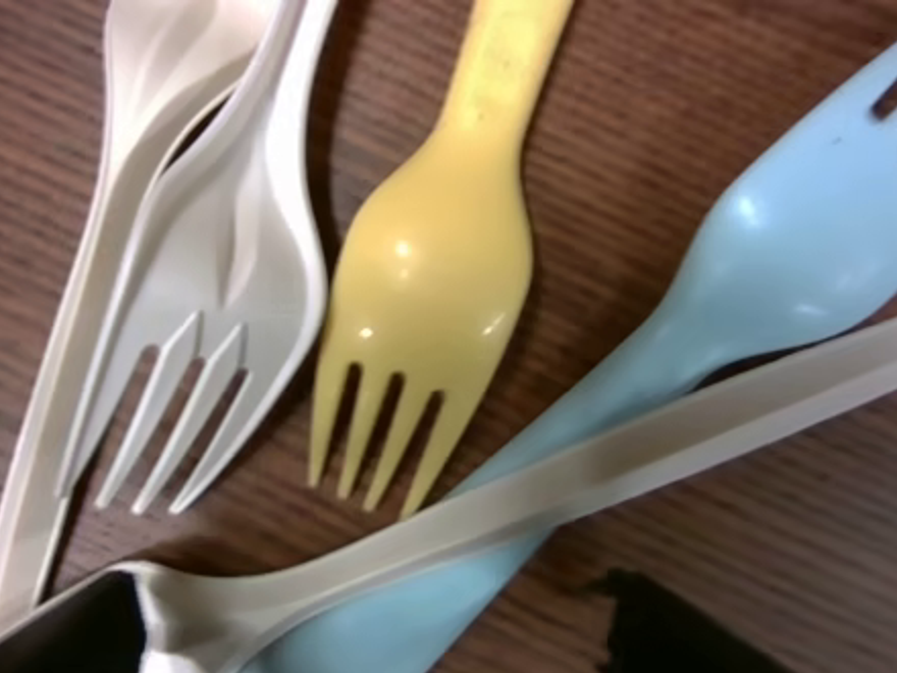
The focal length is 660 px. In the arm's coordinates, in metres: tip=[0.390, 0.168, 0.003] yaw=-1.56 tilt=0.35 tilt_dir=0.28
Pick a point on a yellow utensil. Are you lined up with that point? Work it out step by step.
Yellow utensil: at (435, 264)
Where the gripper would land: (382, 564)
Offset right in the image ~ 0.008 m
Offset up in the image ~ 0.049 m
Image right, in the arm's axes = (cos(yaw), sin(yaw)) = (cos(-1.56), sin(-1.56)) = (0.011, -1.000)
Image up, in the arm's axes = (-sin(yaw), cos(yaw)) = (1.000, 0.011)
Move = offset right * image right + offset up * image up = 0.008 * (0.011, -1.000) + 0.049 * (1.000, 0.011) = (0.049, -0.007) m
New position = tip + move = (0.390, 0.168) + (0.049, -0.007) = (0.439, 0.161) m
Distance to move = sqrt(0.049**2 + (-0.007)**2) = 0.049 m
Lined up (within 0.02 m)? 0.049 >= 0.02, so no
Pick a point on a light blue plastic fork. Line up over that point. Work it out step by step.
Light blue plastic fork: at (830, 223)
Where the gripper would land: (382, 564)
Offset right in the image ~ 0.061 m
Offset up in the image ~ 0.055 m
Image right, in the arm's axes = (cos(yaw), sin(yaw)) = (cos(-1.56), sin(-1.56)) = (0.011, -1.000)
Image up, in the arm's axes = (-sin(yaw), cos(yaw)) = (1.000, 0.011)
Move = offset right * image right + offset up * image up = 0.061 * (0.011, -1.000) + 0.055 * (1.000, 0.011) = (0.056, -0.060) m
New position = tip + move = (0.390, 0.168) + (0.056, -0.060) = (0.446, 0.108) m
Distance to move = sqrt(0.056**2 + (-0.060)**2) = 0.082 m
Lined up before the move (within 0.02 m)? 0.082 >= 0.02, so no
